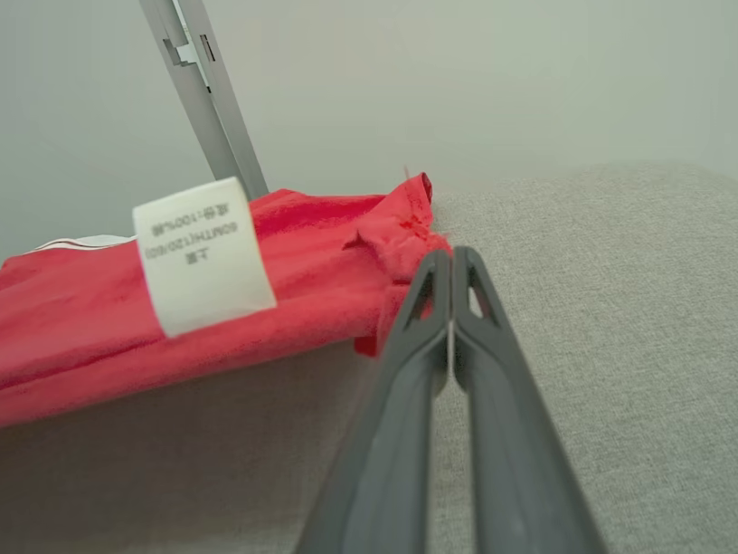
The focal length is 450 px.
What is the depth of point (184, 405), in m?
0.227
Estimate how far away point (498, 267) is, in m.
0.298
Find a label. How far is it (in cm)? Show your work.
Location: (200, 254)
Opposite edges: (182, 191), (220, 322)
Size in pixels = √((220 − 182)² + (322 − 191)²) = 136 px
Actual size ≈ 3.2 cm
Distance = focal length × actual size / size in pixels = 450 × 3.2 / 136 = 10.6 cm
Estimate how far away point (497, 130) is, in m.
0.723
